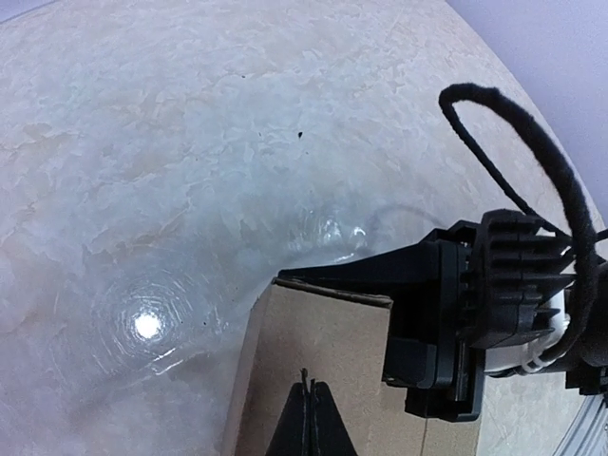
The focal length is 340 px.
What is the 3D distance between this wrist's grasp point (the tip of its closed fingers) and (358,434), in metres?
0.037

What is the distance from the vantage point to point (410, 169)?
0.293 m

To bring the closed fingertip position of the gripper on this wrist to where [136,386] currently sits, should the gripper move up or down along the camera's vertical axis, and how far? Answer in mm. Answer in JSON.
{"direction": "down", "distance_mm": 44}

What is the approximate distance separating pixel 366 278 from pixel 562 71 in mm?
605

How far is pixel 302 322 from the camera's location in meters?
0.126

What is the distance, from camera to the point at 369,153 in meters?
0.285

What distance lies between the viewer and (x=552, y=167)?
6.5cm

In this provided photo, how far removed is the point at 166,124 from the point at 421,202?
8.71 inches

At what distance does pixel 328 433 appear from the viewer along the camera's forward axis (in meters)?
0.065

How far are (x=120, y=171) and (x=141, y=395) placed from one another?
0.152m

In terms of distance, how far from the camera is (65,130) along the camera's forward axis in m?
0.208

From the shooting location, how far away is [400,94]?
13.03 inches

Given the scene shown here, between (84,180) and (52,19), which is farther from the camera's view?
(52,19)

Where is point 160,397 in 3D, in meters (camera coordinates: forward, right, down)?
(0.171, -0.087, 0.101)

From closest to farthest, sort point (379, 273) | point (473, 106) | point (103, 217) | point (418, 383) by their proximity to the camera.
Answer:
point (418, 383) → point (379, 273) → point (103, 217) → point (473, 106)

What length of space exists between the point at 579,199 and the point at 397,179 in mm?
228

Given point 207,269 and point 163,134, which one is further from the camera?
point 163,134

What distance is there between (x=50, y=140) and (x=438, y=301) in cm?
28.2

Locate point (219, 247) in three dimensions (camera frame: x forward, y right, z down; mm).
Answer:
(216, -56, 12)

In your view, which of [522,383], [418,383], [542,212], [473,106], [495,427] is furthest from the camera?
[473,106]

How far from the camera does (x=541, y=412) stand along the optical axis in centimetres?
24.4

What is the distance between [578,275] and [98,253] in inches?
9.33

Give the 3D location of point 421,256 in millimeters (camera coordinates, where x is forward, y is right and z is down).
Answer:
(147, 53, 12)

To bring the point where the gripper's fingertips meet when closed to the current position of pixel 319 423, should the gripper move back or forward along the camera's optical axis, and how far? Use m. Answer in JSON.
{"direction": "back", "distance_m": 0.025}

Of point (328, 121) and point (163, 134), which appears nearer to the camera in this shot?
point (163, 134)

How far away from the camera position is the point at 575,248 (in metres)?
0.061

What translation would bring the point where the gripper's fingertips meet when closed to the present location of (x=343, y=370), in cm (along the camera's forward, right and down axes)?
(2.5, 1.3, 0.3)
